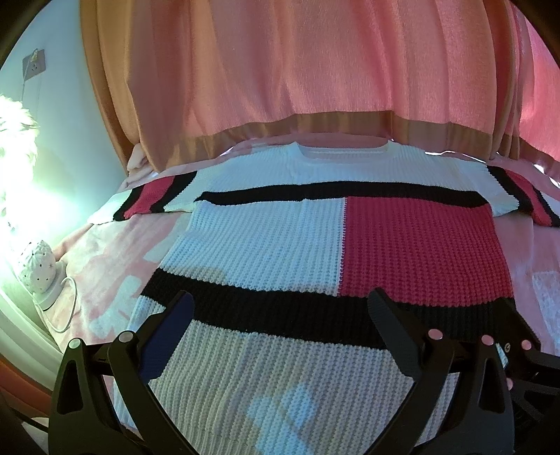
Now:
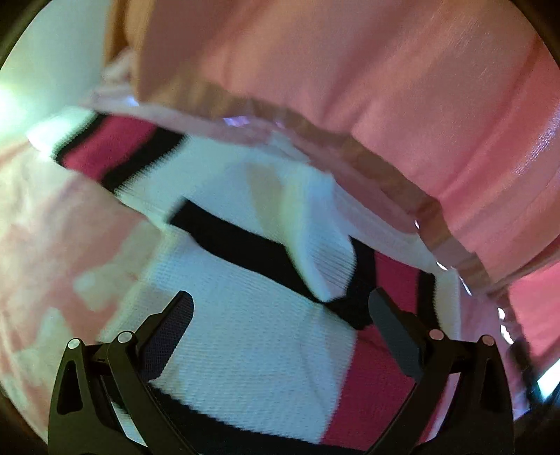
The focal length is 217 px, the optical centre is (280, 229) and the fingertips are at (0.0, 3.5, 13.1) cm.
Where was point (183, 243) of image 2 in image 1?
[204, 205]
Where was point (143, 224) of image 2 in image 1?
[183, 214]
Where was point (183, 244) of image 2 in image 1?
[204, 206]
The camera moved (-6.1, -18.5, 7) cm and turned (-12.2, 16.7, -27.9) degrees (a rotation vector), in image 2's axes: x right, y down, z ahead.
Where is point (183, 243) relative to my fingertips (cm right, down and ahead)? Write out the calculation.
Same point in image 1: (204, 205)
Lens distortion: small
With the camera's turn undone = (204, 205) rotated by (12.2, -16.7, 27.9) degrees = (155, 91)
Shift in y = 91 - 243 = -152 px
Pixels from centre = 91 - 229 = -138 px
Depth = (focal length * move down - pixels from centre * move ahead) / shift = (217 * (-18.5) - (-138) * 7) / (-152) = (-4014.5 - (-966)) / (-152) = -3048.5 / (-152) = 20.1 cm
Right of the camera: about -9.6 cm
Down from the camera: about 1.3 cm
From the fingertips = (right, down, depth) - fingertips = (-9.6, 1.3, 20.1) - (0.0, 3.5, 13.1) = (-9.6, -2.2, 7.0) cm
Between the fingers? no
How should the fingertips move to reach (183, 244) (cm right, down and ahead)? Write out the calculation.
Same point in image 1: (204, 206)
Lens distortion: small
With the camera's turn undone = (204, 206) rotated by (12.2, -16.7, 27.9) degrees = (155, 92)
Shift in y = 92 - 244 = -152 px
Pixels from centre = 92 - 229 = -137 px
Depth = (focal length * move down - pixels from centre * move ahead) / shift = (217 * (-18.5) - (-137) * 7) / (-152) = (-4014.5 - (-959)) / (-152) = -3055.5 / (-152) = 20.1 cm
Right of the camera: about -9.7 cm
Down from the camera: about 1.5 cm
From the fingertips = (right, down, depth) - fingertips = (-9.7, 1.5, 20.1) - (0.0, 3.5, 13.1) = (-9.7, -2.0, 7.0) cm
Between the fingers? no
